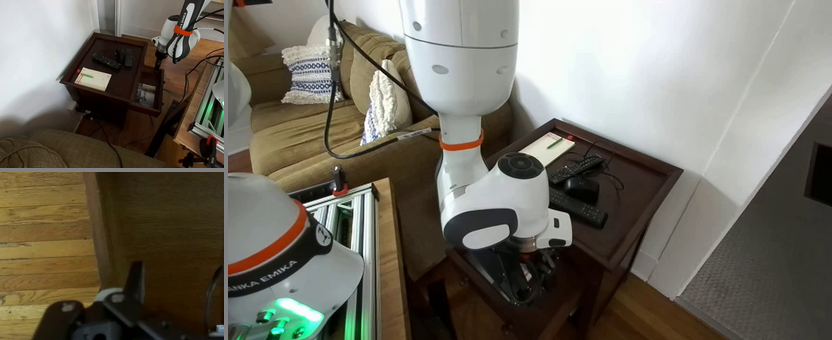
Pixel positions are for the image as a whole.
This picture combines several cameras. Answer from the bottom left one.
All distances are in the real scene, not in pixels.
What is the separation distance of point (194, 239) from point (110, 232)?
0.101m

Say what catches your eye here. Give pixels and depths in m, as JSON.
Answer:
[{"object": "drawer", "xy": [170, 208], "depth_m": 0.295}]

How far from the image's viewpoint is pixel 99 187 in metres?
0.236

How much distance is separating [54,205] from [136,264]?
69.3cm

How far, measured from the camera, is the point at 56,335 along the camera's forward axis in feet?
0.320

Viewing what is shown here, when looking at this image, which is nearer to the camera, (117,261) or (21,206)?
(117,261)

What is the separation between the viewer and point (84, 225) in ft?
2.652

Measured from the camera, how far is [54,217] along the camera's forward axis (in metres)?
0.818

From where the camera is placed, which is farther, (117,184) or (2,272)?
(2,272)

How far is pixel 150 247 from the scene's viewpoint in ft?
1.038

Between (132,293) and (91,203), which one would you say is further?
(91,203)

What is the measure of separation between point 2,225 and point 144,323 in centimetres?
83.7

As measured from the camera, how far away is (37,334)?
10.0 cm

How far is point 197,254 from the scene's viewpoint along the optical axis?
1.014ft

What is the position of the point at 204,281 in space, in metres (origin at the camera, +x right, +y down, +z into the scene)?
(0.111, 0.031, 0.320)

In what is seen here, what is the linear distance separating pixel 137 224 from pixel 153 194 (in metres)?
0.038

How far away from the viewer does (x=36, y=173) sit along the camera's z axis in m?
0.781

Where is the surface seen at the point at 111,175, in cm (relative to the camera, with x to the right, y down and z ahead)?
(0.0, -8.2, 28.2)
